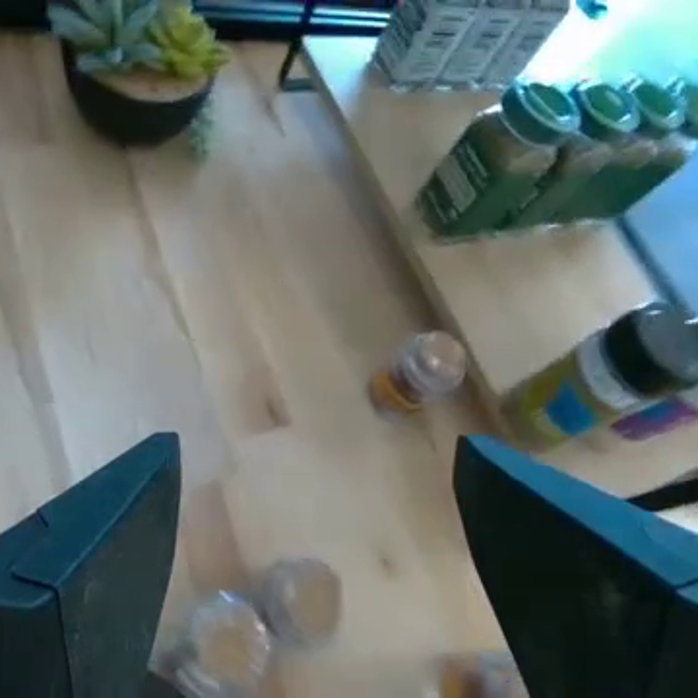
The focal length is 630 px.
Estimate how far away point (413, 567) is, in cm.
36.2
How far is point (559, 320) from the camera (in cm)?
42.9
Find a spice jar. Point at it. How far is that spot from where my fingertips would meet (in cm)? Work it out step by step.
Where the fingertips would meet: at (322, 458), depth ≈ 10.9 cm
Spice jar: at (503, 156), depth ≈ 36.2 cm
Ahead = object depth − fingertip depth = 36.2 − 10.9 = 25.3 cm
Right of the fingertips ≈ 12.9 cm
Down from the fingertips ≈ -13.1 cm
Distance = √(ahead² + right² + down²) = √(25.3² + 12.9² + (-13.1)²) = 31.3 cm
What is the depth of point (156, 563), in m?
0.088
